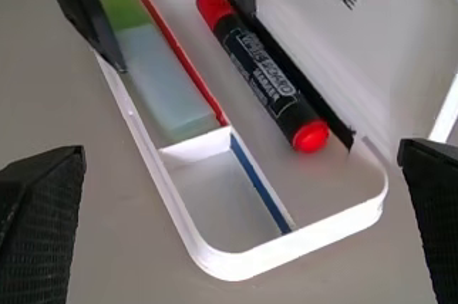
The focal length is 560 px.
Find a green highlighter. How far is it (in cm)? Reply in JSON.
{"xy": [184, 115], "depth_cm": 26.4}
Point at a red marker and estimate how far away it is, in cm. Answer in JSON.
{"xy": [307, 132], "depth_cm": 24.9}
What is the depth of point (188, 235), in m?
0.211
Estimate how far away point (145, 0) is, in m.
0.316
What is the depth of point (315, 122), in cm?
25.1
